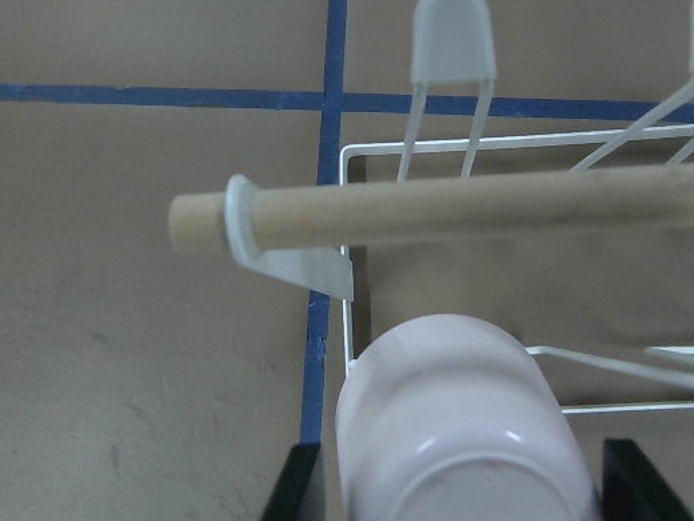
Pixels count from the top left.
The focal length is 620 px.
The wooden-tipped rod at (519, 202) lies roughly 7 centimetres from the fingertips.
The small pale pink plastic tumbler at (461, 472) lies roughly 3 centimetres from the fingertips.
